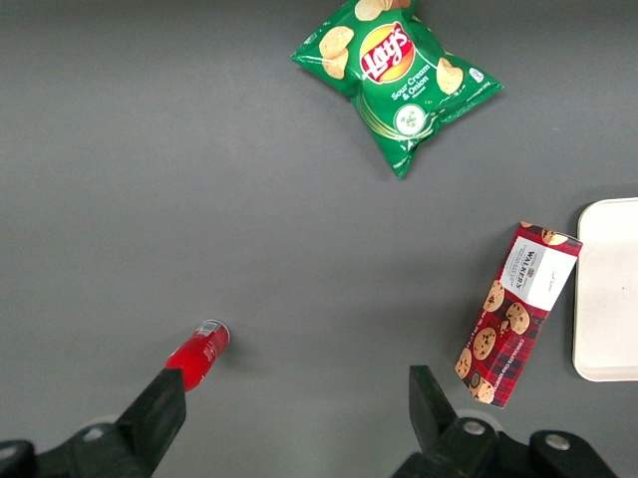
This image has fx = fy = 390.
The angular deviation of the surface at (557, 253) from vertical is 85 deg.
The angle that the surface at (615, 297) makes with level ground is 0 deg.
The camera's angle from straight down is 11 deg.
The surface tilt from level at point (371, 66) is 7 deg.
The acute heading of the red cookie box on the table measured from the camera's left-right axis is 71 deg.
